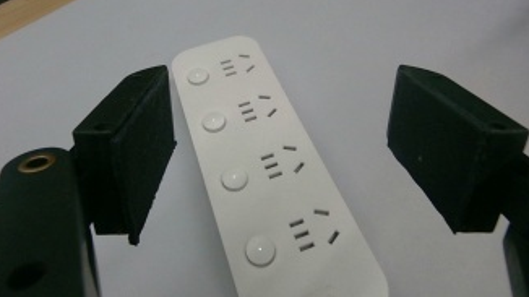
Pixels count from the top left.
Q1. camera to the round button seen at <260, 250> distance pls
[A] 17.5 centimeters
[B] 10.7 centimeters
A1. [A] 17.5 centimeters

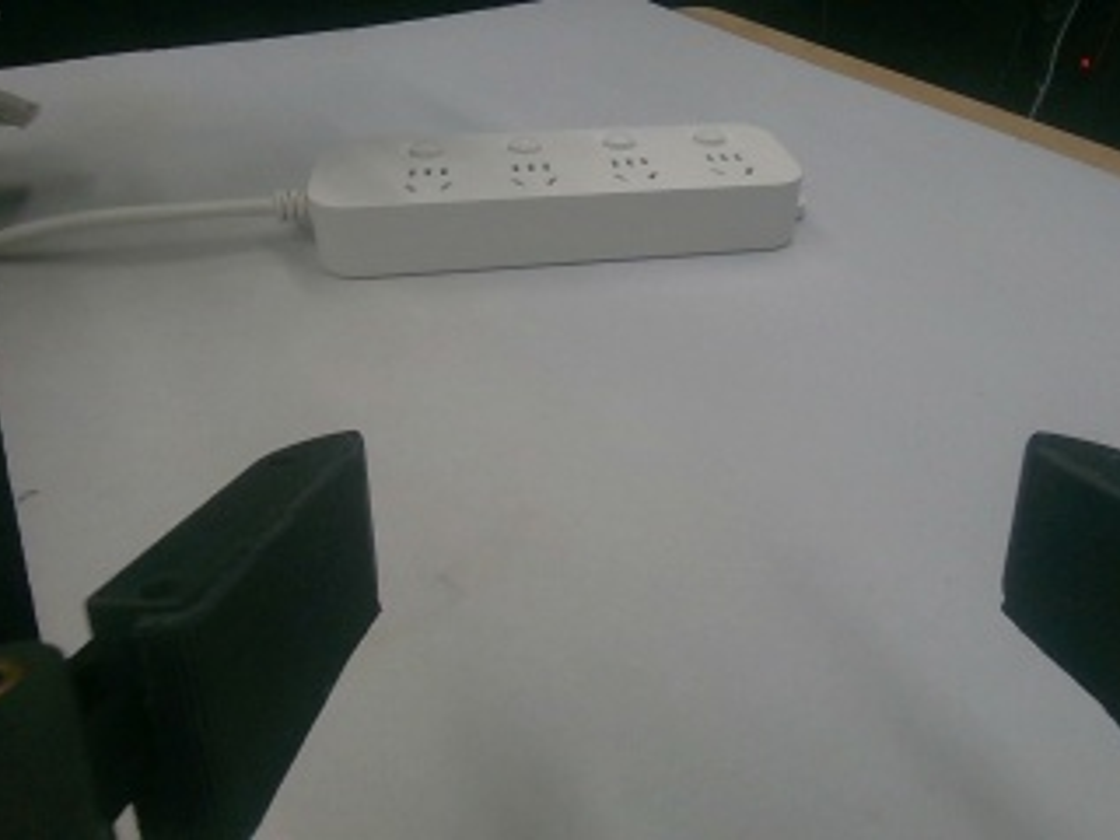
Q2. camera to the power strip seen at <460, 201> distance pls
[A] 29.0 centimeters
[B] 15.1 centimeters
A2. [A] 29.0 centimeters

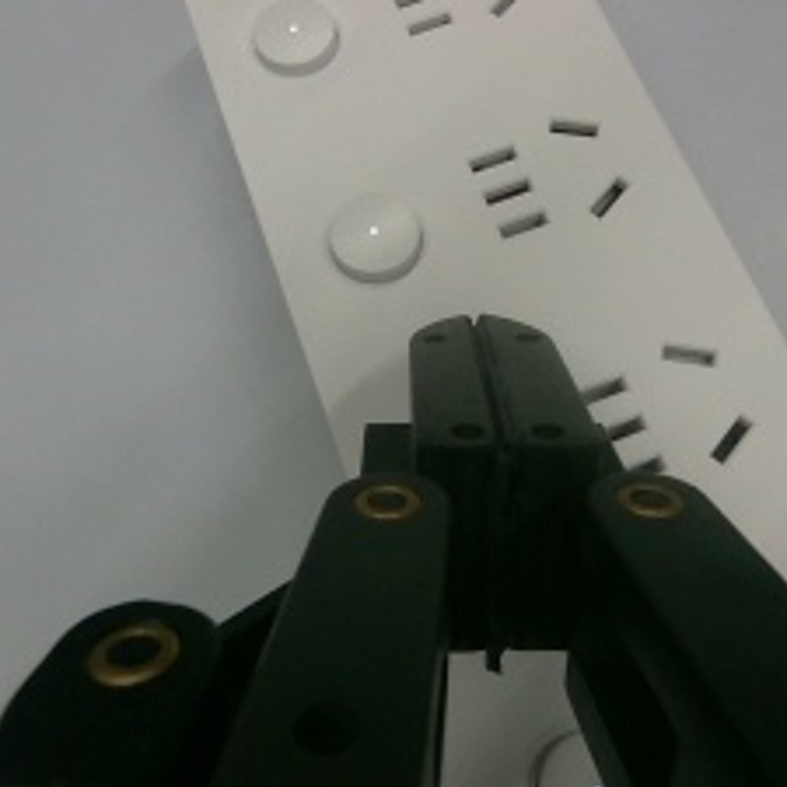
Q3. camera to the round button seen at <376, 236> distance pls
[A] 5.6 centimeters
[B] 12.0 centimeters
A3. [B] 12.0 centimeters

